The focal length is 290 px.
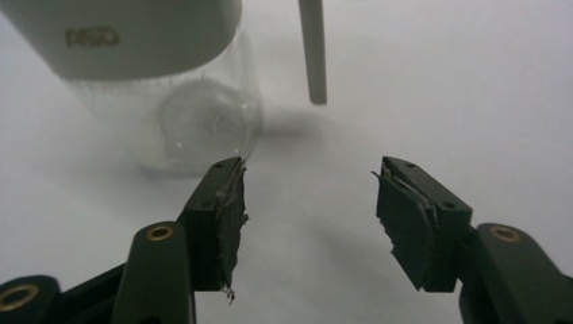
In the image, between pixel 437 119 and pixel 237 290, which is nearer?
pixel 237 290

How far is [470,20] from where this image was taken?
22.0 cm

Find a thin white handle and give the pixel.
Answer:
(312, 51)

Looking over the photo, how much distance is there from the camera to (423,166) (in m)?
0.153

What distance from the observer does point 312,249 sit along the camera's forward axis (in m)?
0.134

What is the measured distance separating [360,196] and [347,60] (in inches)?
4.16

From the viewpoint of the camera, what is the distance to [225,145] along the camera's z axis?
171mm

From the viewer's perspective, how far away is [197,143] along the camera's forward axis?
173mm

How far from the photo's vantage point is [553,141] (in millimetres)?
156

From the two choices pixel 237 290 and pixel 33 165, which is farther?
pixel 33 165

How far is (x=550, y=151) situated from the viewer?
15.3 cm

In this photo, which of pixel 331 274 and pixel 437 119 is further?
pixel 437 119

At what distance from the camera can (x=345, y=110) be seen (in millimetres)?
179

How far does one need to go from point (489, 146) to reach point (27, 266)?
0.240 meters

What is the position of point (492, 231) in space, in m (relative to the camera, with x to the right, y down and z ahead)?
(0.047, 0.016, 0.066)

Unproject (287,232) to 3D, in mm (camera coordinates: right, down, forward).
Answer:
(1, 34, 139)

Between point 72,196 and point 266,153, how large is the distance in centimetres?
10.8

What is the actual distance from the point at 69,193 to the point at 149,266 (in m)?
0.137
